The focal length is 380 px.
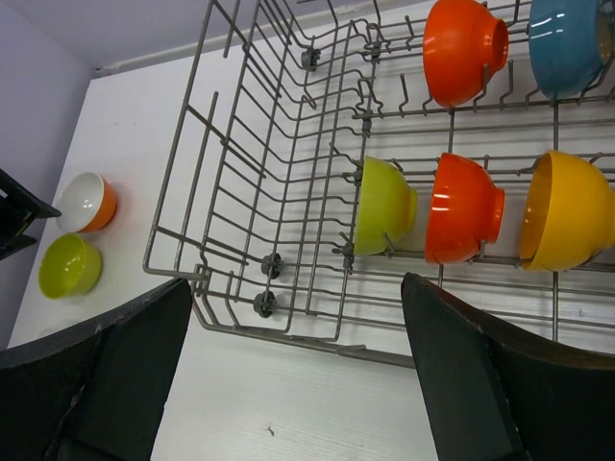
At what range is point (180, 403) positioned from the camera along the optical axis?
0.53 m

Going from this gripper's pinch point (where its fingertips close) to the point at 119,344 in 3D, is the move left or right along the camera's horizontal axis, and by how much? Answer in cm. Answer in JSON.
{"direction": "left", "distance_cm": 4.2}

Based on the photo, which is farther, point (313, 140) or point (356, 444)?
point (313, 140)

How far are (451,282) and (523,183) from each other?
0.14m

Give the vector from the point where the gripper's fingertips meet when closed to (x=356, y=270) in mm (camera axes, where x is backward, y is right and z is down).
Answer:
(-311, 62, 26)

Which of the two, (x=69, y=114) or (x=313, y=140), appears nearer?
(x=313, y=140)

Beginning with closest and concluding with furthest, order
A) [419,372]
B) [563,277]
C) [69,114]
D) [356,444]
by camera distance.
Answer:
[419,372] → [563,277] → [356,444] → [69,114]

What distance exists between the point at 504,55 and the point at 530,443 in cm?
41.0

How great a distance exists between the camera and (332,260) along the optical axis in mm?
480

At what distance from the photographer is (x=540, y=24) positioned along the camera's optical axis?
333 millimetres

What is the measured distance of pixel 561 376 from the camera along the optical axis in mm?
55

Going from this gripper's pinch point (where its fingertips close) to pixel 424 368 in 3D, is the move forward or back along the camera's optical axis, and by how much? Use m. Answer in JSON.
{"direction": "back", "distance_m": 0.027}

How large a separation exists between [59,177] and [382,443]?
0.82m

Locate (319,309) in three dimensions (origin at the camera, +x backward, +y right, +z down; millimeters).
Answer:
(-476, 13, 96)

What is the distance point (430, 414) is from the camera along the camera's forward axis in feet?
0.39

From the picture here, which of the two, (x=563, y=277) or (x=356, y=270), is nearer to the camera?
(x=563, y=277)

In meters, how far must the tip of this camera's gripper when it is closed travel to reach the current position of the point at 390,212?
0.25

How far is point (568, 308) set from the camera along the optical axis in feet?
1.20

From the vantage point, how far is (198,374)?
0.53 metres

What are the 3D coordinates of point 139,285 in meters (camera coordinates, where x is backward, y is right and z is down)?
(-0.612, -0.274, 0.085)

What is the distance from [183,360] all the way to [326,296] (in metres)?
0.24

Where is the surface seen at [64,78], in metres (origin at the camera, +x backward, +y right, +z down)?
(-0.821, -0.535, -0.340)

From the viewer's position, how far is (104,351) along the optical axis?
0.09 metres

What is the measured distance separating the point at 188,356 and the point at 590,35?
0.58 metres

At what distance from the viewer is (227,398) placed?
500mm

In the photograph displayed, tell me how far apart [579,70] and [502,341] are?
372 mm

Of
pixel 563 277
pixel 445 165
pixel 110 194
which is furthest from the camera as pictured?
pixel 110 194
